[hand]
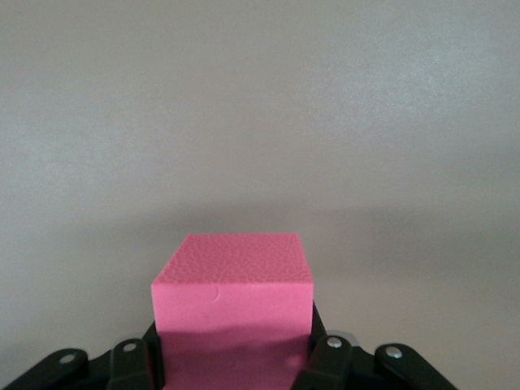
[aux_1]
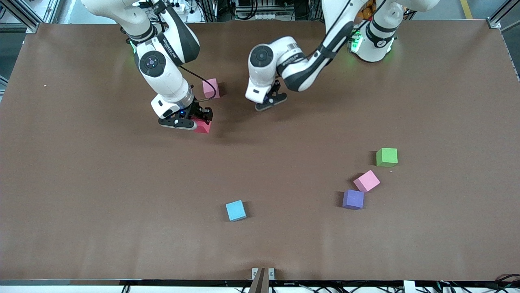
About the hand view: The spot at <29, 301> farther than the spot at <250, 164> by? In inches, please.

1.8

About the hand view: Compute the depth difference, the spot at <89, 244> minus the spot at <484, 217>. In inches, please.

1.7

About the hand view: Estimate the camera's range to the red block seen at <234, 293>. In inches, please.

4.7

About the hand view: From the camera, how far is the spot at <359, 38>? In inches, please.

10.4

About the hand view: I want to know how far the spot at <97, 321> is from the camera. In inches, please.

12.9

